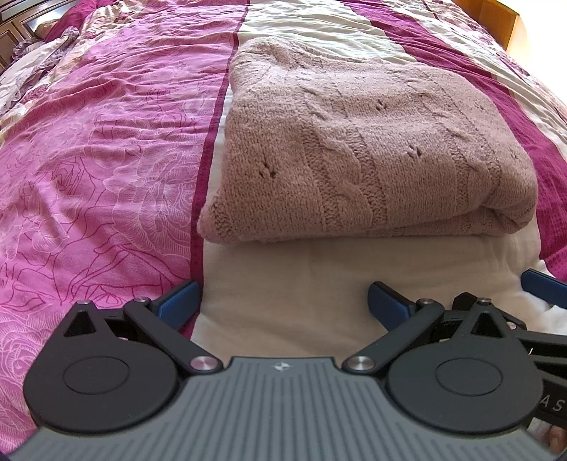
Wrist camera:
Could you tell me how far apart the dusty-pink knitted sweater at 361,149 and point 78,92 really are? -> About 41.9 centimetres.
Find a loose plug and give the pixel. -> This photo doesn't show any loose plug.
